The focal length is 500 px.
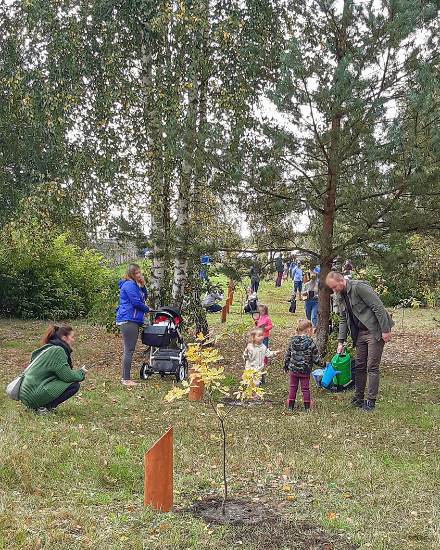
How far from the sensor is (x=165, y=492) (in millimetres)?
3486

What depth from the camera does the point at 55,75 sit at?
827 centimetres

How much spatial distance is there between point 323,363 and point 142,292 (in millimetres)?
3131

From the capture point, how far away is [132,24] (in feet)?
27.1

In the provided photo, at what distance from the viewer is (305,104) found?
679cm

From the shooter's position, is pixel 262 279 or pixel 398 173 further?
pixel 262 279

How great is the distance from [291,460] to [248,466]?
0.41 meters

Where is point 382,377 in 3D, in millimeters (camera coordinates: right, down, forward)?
(2728, 1727, 8391)

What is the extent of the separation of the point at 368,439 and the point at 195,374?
232 cm

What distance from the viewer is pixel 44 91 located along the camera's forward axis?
8.27m

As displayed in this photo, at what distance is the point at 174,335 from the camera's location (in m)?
7.89

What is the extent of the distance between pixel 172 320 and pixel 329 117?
12.0 ft

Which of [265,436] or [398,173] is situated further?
[398,173]

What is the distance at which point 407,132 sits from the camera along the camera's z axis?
623cm

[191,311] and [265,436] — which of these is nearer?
[265,436]

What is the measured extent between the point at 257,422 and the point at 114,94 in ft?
18.8

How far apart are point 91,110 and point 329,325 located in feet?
18.4

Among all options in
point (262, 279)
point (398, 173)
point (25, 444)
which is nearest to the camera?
point (25, 444)

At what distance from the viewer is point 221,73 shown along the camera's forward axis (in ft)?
28.8

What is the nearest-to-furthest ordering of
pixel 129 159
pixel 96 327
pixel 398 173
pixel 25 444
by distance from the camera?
pixel 25 444 → pixel 398 173 → pixel 129 159 → pixel 96 327

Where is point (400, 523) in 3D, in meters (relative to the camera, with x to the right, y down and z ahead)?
(1.23, 1.70, 3.41)

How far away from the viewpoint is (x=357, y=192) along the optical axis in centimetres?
663

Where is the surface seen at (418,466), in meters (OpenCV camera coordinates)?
(1.74, 1.68, 4.38)
